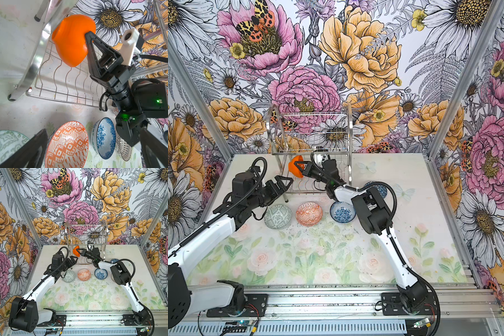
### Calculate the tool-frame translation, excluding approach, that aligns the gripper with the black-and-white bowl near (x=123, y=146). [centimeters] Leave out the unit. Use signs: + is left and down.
(-14.1, 37.1)

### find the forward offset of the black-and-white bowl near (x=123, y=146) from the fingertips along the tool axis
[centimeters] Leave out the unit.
20.4

